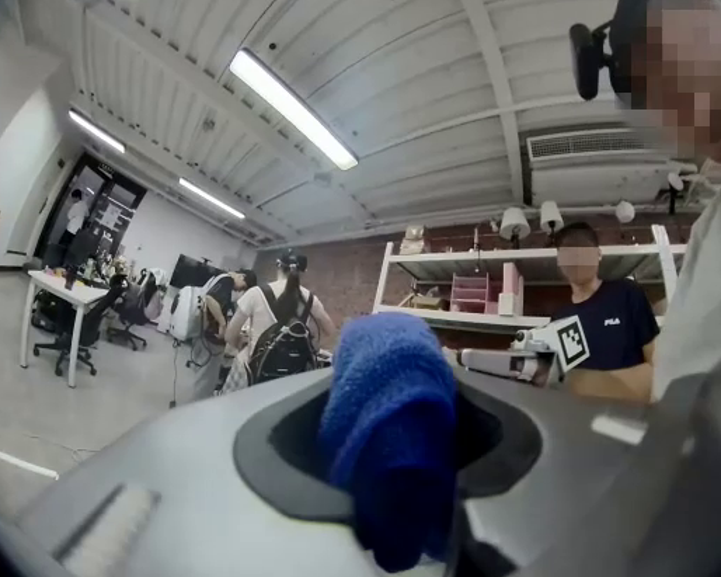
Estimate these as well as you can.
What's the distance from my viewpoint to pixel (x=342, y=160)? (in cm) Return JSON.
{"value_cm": 157.3}
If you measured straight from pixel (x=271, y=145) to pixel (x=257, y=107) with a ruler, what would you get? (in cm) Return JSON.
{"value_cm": 40.7}
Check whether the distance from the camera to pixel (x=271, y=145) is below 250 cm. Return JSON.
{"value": true}
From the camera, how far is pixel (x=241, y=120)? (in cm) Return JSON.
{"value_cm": 149.3}
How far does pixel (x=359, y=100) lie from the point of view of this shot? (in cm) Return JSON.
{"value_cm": 132.3}
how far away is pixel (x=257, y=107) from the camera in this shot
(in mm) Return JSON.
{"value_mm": 1517}
